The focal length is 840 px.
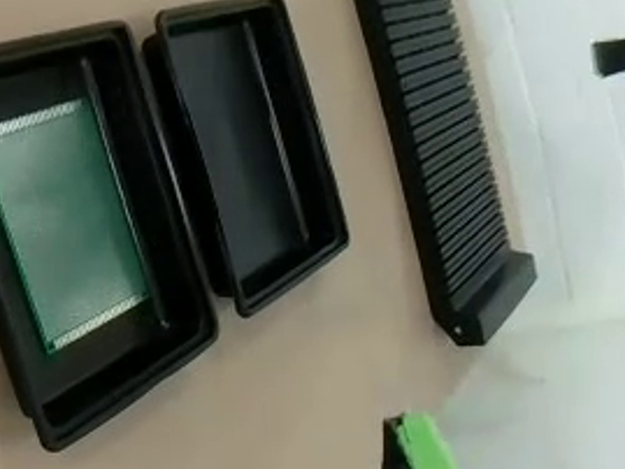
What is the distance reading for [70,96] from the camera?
43.2 cm

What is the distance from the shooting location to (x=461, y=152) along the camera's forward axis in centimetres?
82.0

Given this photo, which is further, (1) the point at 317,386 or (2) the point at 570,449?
(2) the point at 570,449

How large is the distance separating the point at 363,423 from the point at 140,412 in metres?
0.25

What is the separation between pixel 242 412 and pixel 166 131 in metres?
0.19

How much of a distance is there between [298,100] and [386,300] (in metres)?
0.21

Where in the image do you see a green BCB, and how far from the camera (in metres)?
(61, 224), 0.418 metres

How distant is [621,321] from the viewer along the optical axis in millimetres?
1940

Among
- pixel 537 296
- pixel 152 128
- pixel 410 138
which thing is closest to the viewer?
pixel 152 128

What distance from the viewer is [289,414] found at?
57.3cm

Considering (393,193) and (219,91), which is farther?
(393,193)

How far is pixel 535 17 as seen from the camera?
71.01 inches

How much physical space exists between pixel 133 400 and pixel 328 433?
0.23 meters

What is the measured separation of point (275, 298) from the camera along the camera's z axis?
1.721 feet

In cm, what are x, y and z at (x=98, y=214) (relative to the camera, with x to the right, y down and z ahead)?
(-11.4, -1.0, 44.2)

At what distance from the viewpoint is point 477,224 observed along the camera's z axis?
0.83 metres

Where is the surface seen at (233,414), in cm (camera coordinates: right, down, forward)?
(-4.8, 11.4, 52.4)

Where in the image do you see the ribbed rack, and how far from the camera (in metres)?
(428, 80), 0.777 metres

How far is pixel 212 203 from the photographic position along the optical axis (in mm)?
481
